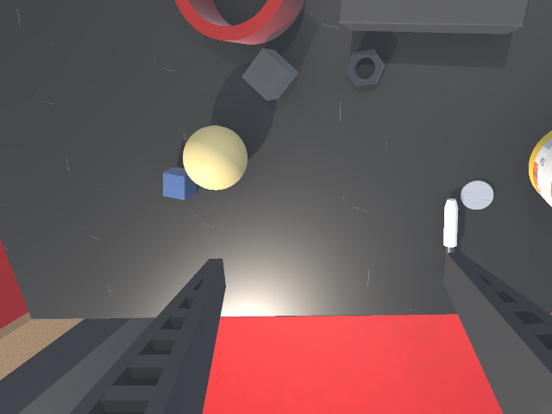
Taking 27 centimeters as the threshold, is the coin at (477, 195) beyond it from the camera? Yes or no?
Yes
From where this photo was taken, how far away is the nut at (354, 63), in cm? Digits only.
32.2
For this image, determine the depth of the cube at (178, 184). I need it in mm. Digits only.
395
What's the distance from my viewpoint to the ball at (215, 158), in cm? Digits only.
34.1
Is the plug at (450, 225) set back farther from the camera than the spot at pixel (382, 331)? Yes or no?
No
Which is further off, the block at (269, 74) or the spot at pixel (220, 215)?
spot at pixel (220, 215)
